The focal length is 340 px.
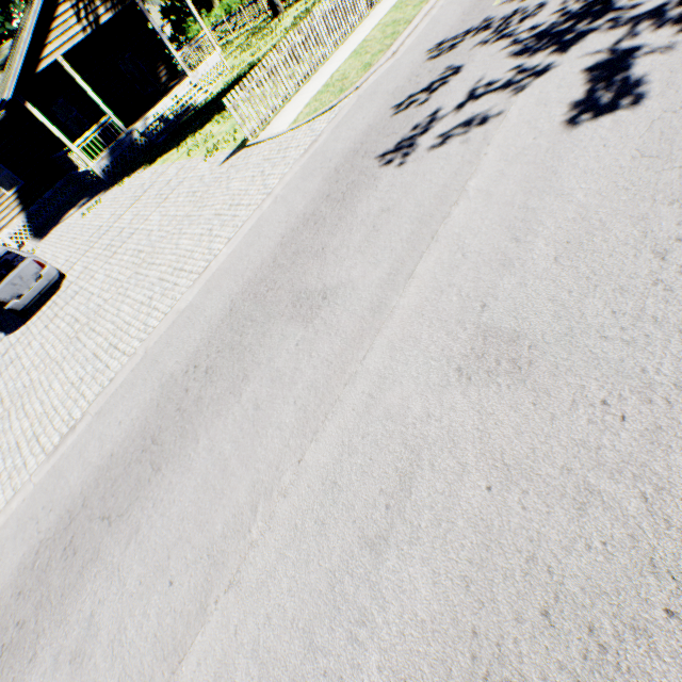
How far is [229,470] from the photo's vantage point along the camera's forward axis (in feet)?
13.3

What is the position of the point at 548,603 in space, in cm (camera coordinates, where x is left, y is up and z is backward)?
(-138, -175, -227)

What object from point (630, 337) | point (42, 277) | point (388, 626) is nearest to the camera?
point (388, 626)

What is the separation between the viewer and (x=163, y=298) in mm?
7305

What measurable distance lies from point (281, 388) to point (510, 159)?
4.52 metres

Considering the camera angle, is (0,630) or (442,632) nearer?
(442,632)

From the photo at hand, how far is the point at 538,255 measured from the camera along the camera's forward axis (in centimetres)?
377

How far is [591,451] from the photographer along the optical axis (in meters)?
2.61

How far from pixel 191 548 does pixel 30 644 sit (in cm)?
237

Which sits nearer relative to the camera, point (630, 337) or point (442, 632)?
point (442, 632)

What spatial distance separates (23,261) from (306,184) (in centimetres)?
983

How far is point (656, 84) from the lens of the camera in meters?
4.37

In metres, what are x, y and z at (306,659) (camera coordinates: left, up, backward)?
(0.27, -2.51, -2.70)

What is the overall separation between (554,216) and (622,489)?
2.97m

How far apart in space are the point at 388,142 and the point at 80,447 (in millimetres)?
7836

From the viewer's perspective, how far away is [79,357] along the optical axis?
760cm

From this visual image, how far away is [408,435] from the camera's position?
10.9 feet

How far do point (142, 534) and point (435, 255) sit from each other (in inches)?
198

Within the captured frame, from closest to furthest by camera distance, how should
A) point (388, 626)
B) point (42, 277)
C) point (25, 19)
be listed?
point (388, 626)
point (42, 277)
point (25, 19)

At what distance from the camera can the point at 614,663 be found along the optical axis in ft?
6.61

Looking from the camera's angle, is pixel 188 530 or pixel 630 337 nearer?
pixel 630 337

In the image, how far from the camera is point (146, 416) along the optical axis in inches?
211

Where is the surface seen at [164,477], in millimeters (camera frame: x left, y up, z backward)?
(2301, -1787, -4449)
